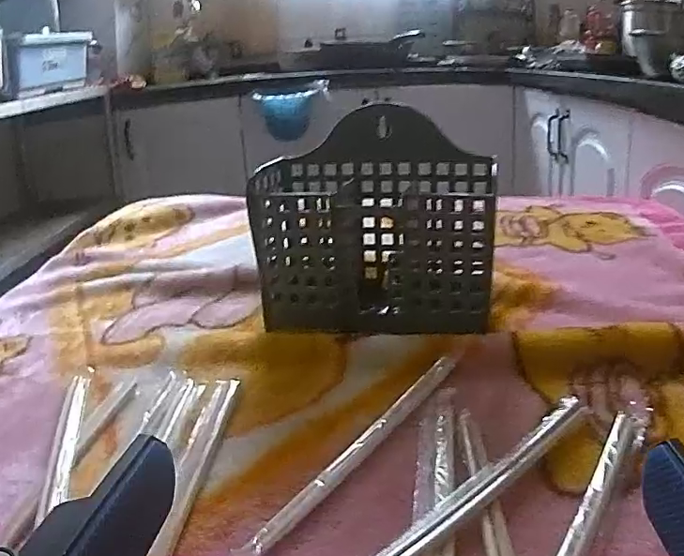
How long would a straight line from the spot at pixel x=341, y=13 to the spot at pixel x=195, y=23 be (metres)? 0.56 m
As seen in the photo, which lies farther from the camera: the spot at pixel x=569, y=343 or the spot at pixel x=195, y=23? the spot at pixel x=195, y=23
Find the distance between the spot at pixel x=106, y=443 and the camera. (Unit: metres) 0.32 m
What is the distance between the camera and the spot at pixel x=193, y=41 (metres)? 1.96 m
